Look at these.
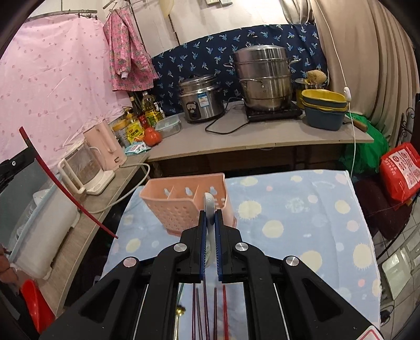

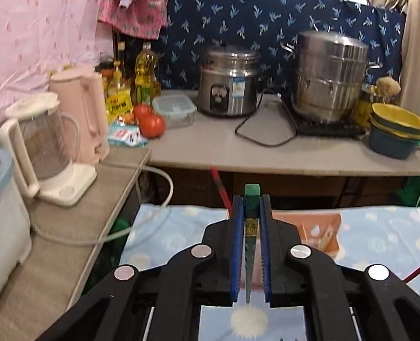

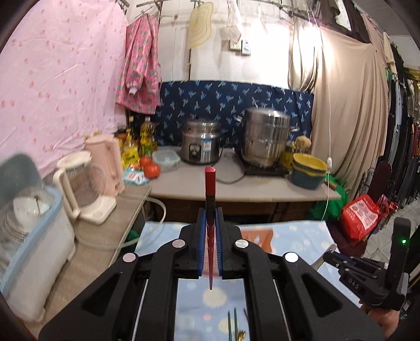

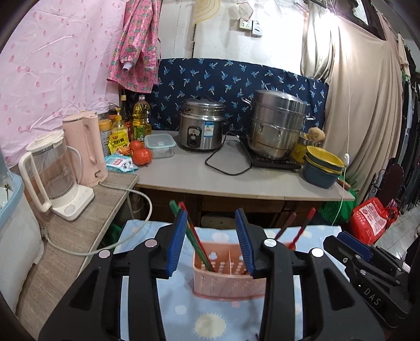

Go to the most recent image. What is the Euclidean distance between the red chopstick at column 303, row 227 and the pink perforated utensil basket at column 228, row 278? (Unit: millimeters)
Around 161 millimetres, point to point.

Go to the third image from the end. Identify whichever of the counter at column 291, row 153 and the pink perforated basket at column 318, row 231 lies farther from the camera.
Looks like the counter.

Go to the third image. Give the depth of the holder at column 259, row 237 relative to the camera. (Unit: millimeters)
Depth: 397 millimetres.

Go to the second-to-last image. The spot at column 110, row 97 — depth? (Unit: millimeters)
806 millimetres or so.

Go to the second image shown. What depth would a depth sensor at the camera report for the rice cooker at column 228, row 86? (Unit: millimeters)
Close to 879 millimetres.

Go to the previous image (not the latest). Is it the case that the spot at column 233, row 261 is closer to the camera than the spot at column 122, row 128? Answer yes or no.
Yes

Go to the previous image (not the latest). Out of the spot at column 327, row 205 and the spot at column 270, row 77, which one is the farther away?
The farther one is the spot at column 270, row 77.

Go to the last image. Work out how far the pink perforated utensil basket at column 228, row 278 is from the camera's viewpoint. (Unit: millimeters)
204 millimetres, roughly.

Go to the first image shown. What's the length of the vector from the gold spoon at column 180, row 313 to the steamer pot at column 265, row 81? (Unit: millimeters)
About 837 millimetres, straight-line.

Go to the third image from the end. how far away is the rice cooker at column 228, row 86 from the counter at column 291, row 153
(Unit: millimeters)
Around 338 millimetres.

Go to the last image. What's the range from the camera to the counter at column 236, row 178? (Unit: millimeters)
Approximately 662 millimetres.

